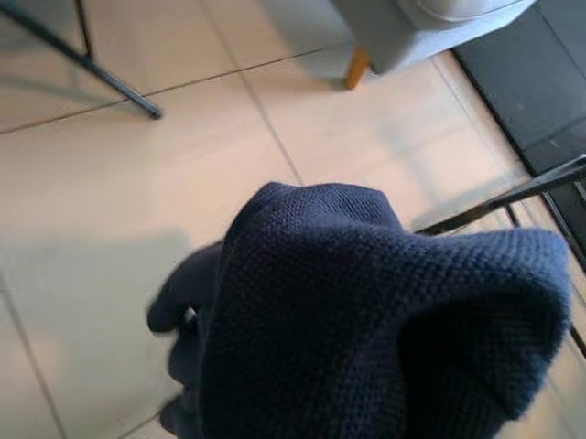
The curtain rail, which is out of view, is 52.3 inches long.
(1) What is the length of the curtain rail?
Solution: The curtain rail is 52.3 inches long.
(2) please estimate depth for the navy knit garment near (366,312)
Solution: 6.6 centimetres
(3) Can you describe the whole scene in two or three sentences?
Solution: A dark navy textured cloth fills the lower middle of the view, above a floor of pale, glossy tiles. Behind it are thin dark legs or bars and part of a grey piece of furniture with a wooden leg. A dark strip of flooring runs along the right side.
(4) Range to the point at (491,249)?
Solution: 6.8 centimetres
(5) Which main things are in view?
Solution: Navy cloth, tiled floor, grey furniture with a wooden leg, thin dark bars
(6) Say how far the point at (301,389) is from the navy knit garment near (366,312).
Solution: 1.8 centimetres
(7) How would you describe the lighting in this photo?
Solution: Soft light with reflections on the floor
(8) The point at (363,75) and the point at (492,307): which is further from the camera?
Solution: the point at (363,75)
